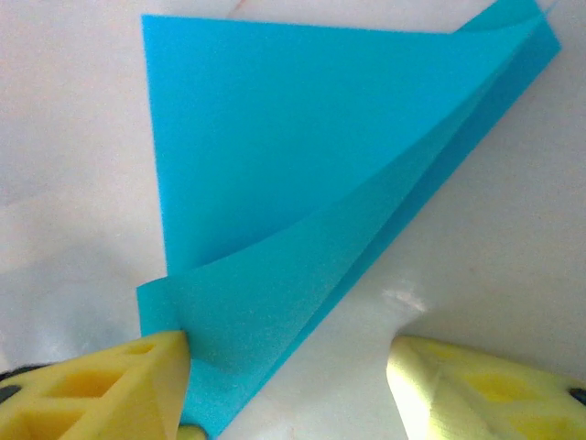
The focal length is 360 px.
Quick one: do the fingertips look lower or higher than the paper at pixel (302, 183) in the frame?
lower
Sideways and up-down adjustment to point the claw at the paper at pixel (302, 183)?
1 millimeter right / 44 millimeters up
